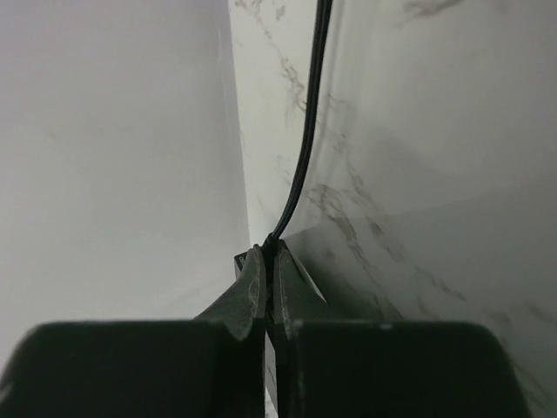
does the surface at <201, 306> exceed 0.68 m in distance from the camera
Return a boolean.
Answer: False
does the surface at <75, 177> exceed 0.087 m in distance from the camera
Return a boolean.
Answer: True
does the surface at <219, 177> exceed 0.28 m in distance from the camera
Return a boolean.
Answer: False
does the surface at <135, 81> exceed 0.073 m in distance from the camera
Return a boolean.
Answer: True
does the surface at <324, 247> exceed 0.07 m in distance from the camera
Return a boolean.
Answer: True
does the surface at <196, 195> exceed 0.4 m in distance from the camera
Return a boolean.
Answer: False
